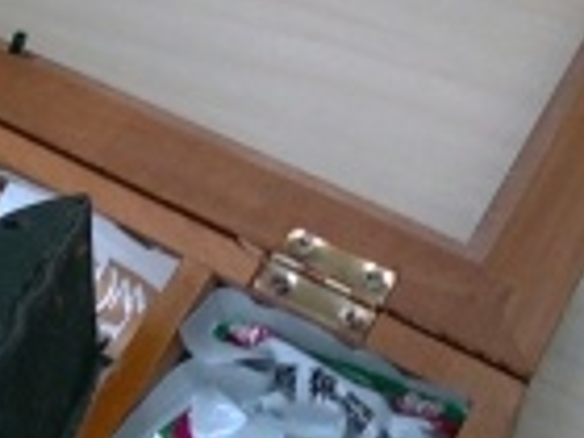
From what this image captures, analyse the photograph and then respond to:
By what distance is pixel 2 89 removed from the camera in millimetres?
216

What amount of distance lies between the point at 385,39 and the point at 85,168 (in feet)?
0.34

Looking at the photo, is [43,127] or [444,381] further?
[43,127]

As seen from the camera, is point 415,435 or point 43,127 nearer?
point 415,435

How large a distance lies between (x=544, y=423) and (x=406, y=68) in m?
0.10

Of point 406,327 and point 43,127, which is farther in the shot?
point 43,127

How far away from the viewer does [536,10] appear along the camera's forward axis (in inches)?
10.19

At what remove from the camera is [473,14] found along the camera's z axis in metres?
0.26

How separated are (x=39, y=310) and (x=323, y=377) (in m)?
0.10

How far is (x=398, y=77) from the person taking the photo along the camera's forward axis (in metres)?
0.26

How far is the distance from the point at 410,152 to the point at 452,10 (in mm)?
49

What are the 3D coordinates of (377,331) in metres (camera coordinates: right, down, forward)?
(0.016, 0.021, 0.171)

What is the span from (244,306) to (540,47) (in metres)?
0.12

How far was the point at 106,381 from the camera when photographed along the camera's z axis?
0.577ft

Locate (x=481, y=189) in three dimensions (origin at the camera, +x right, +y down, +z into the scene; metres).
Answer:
(0.049, -0.008, 0.238)

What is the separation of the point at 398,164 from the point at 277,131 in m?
0.04

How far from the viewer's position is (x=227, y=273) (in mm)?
181

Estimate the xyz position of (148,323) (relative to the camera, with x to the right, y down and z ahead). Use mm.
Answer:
(-29, 21, 179)

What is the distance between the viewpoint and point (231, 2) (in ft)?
0.91

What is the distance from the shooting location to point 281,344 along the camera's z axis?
0.592 feet

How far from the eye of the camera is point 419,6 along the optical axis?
26.5 centimetres
